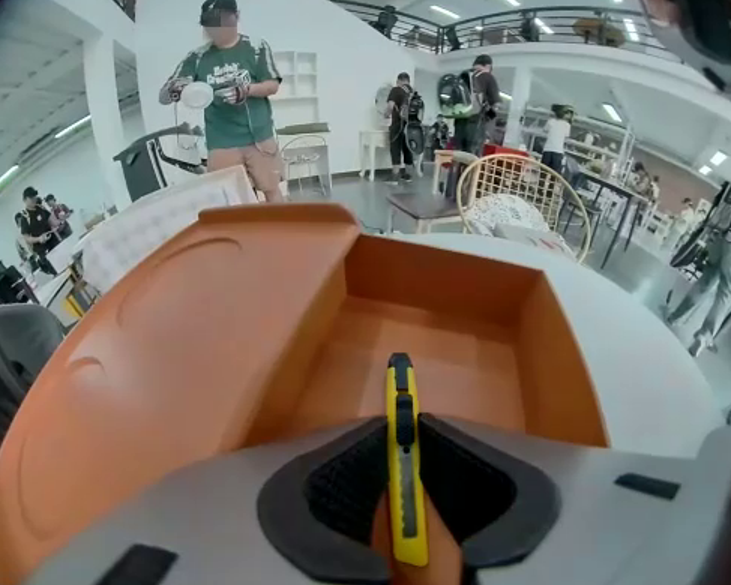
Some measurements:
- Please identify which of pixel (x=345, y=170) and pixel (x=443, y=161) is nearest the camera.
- Pixel (x=443, y=161)
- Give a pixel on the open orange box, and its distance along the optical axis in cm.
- (x=569, y=369), 8.0 centimetres
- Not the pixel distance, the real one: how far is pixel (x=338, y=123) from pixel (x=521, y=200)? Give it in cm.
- Approximately 304.6 centimetres
